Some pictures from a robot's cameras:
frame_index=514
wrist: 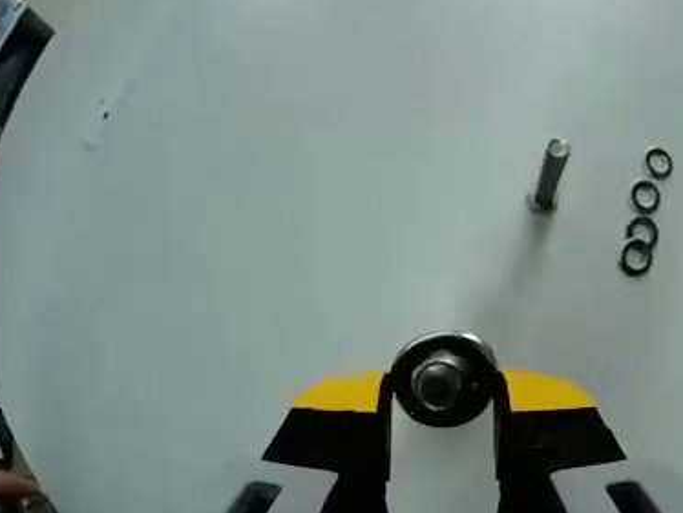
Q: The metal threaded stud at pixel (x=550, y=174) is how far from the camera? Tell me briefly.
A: Somewhere near 14.0 centimeters.
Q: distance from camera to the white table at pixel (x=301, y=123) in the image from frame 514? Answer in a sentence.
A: That's 24.5 centimeters.
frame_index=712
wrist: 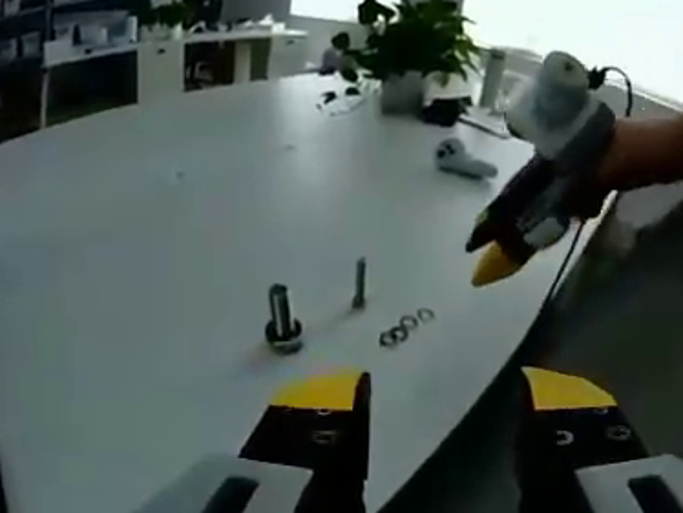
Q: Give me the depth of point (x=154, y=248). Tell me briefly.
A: 48.0 centimeters.
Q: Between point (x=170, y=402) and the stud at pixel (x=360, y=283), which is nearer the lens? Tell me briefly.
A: Should be point (x=170, y=402).
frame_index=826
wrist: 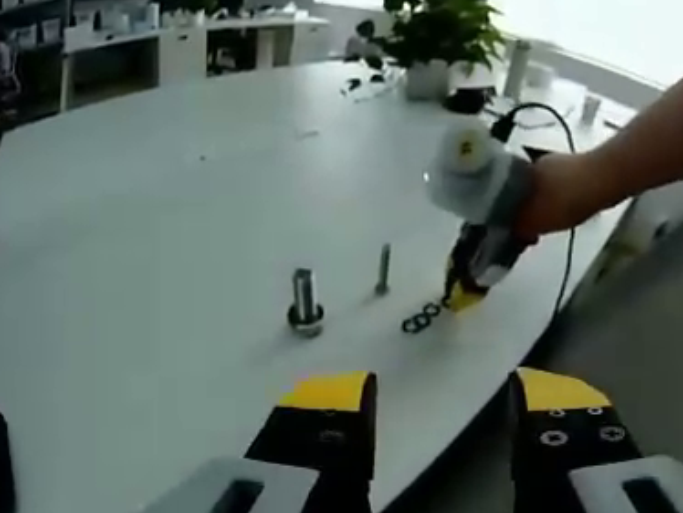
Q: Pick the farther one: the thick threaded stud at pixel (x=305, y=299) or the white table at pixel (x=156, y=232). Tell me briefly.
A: the white table
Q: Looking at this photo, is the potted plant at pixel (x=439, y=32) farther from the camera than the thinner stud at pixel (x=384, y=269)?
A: Yep.
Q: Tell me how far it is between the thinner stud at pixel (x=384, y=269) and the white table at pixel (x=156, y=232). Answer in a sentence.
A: The distance is about 31.1 centimeters.
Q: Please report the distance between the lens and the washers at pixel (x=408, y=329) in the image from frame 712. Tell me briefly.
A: Approximately 39.6 centimeters.
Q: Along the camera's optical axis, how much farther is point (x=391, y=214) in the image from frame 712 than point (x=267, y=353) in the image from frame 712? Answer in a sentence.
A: It's 22.0 centimeters deeper.
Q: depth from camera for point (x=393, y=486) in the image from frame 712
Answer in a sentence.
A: The depth is 26.0 centimeters.
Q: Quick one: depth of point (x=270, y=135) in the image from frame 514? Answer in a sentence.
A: It's about 25.3 centimeters away.
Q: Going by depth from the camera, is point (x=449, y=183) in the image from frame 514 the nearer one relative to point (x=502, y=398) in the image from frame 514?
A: Nope.
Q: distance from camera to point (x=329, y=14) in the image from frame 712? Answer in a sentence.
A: It's roughly 352.8 centimeters from the lens.
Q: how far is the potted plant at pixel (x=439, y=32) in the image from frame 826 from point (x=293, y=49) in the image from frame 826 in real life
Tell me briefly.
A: Roughly 282.5 centimeters in a straight line.
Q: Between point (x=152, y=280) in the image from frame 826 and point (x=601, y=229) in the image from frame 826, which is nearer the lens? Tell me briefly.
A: Closer: point (x=152, y=280) in the image from frame 826
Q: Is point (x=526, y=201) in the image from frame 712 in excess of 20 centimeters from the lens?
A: Yep.
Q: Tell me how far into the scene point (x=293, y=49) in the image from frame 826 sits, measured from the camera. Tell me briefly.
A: Maybe 328.1 centimeters.
